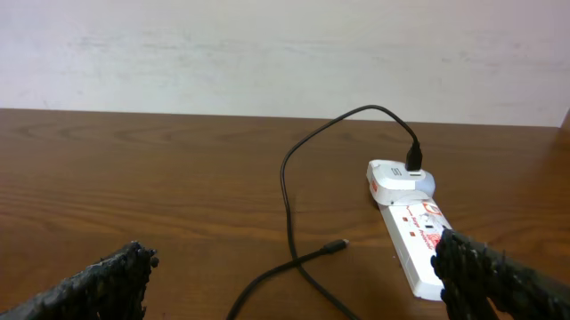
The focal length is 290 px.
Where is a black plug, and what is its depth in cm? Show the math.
Pixel: (414, 156)
Opposite edges: (413, 142), (413, 171)
Span in the image = 171 − 142 = 29 px
Physical span ≈ 3.4 cm
Depth = focal length × physical span / span in the image = 290 × 3.4 / 29 = 34.0 cm
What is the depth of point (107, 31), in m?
0.540
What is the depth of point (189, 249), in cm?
30.4
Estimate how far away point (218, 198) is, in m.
0.377
